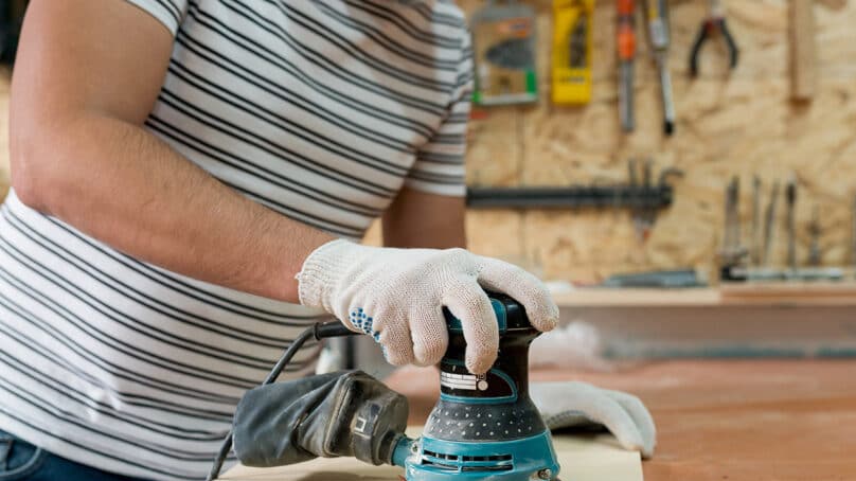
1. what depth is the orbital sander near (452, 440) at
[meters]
0.86 meters
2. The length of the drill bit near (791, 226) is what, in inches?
6 inches
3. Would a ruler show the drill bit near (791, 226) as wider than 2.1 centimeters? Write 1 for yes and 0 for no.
0
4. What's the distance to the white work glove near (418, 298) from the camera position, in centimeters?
84 centimeters
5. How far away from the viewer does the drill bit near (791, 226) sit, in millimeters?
1851 millimeters
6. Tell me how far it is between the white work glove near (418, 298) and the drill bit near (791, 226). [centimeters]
114 centimeters
